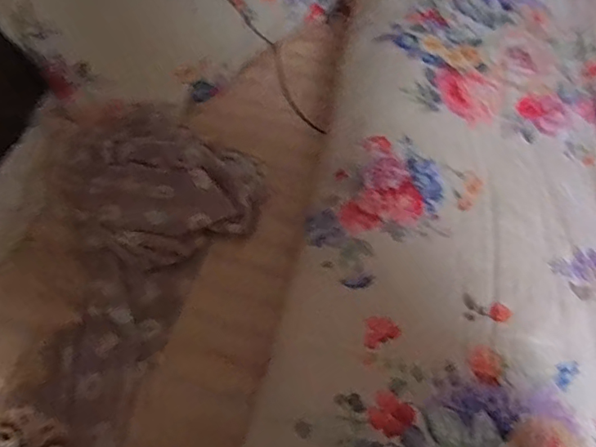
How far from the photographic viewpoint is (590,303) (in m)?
0.801

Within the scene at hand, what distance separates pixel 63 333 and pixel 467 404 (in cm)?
59.9

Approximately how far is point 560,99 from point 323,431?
79.2cm

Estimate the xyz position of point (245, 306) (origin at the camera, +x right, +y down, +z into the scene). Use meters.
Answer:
(-0.088, 0.141, 0.837)

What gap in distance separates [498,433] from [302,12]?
3.141 feet

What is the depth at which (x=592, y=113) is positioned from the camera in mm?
1019

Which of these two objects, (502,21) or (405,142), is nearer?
(405,142)

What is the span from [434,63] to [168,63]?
53.4 cm

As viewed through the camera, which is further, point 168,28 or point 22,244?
point 168,28

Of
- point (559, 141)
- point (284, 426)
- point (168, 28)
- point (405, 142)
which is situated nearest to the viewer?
point (284, 426)

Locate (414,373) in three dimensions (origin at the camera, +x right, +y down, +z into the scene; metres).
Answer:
(0.163, 0.213, 0.704)

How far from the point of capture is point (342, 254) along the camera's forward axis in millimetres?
761

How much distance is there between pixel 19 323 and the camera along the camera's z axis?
0.787 meters

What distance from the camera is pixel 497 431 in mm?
686

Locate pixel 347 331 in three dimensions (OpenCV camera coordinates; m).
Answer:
(0.070, 0.153, 0.704)

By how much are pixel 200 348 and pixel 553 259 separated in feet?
1.933

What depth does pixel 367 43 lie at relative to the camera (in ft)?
3.145

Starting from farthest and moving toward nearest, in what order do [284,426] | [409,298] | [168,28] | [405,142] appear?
[168,28], [405,142], [409,298], [284,426]

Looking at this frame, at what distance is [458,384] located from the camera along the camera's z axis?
0.708 m

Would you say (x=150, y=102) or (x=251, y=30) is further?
(x=251, y=30)

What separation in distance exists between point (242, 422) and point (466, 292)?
399 mm

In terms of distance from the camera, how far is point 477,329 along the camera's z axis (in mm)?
752

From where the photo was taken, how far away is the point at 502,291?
0.788m
